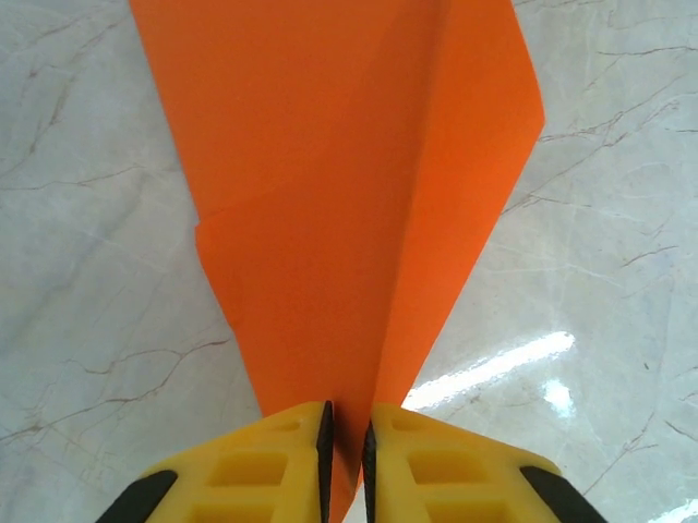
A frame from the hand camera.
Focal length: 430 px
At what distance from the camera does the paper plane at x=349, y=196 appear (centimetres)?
11.5 cm.

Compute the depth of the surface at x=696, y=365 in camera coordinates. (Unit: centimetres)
12.8 cm.

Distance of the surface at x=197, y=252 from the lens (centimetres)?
11.1 cm.

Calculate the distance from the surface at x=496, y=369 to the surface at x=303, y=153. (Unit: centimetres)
8.1 cm.

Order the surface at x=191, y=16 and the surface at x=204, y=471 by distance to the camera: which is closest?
The surface at x=204, y=471.

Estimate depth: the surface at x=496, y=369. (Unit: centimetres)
12.2 cm.

